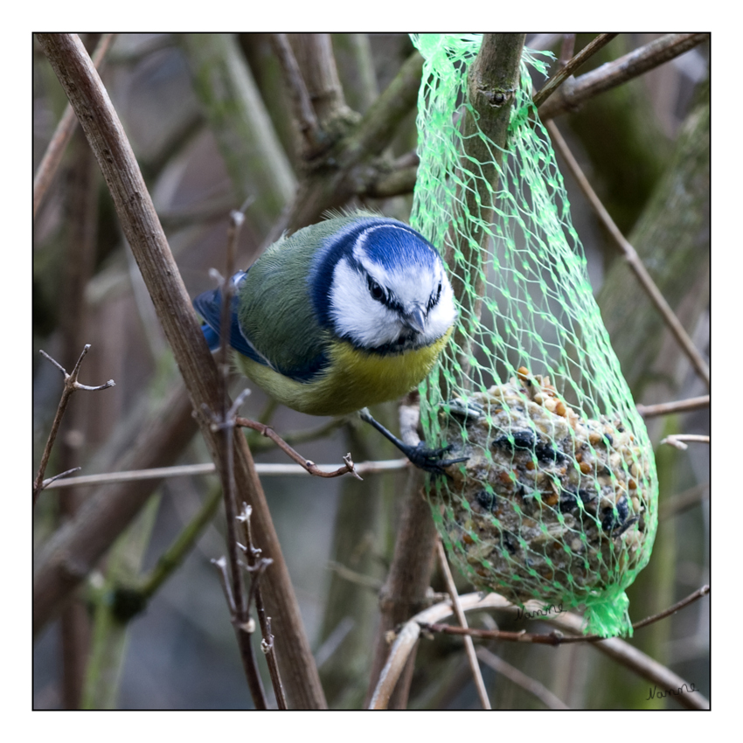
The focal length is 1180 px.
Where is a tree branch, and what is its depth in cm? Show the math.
Pixel: (179, 333)
Opposite edges: (64, 34), (321, 705)
Size in the image = sqrt((321 - 64)^2 + (705 - 34)^2) = 719 px
Actual size: about 19.0 cm
Depth = focal length * actual size / size in the image = 1180 * 19.0 / 719 = 31.2 cm
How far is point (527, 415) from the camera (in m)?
0.328
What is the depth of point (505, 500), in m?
0.322
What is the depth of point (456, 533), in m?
0.329
